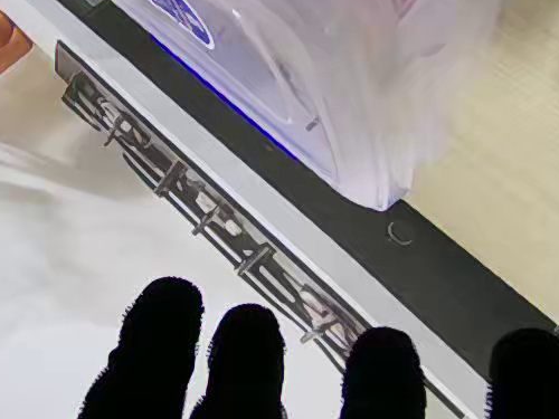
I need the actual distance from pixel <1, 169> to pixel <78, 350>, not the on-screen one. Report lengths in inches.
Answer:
7.8 in.
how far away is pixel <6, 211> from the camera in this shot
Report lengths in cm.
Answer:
55.2 cm.
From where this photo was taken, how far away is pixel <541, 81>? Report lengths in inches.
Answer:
8.3 in.
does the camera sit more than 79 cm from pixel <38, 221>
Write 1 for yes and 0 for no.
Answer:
0
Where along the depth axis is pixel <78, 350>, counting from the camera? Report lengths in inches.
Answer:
20.0 in.
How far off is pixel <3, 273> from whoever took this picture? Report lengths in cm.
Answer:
53.1 cm.
